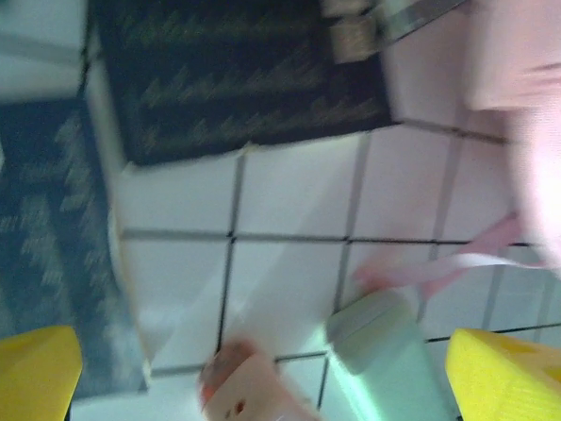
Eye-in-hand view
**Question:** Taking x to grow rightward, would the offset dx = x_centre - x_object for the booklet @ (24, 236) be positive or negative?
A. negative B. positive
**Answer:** B

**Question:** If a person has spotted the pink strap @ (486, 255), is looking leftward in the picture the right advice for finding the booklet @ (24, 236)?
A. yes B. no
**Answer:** A

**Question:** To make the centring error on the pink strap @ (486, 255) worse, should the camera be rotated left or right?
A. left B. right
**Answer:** A

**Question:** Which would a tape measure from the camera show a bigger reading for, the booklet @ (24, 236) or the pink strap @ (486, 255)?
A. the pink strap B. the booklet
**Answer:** A

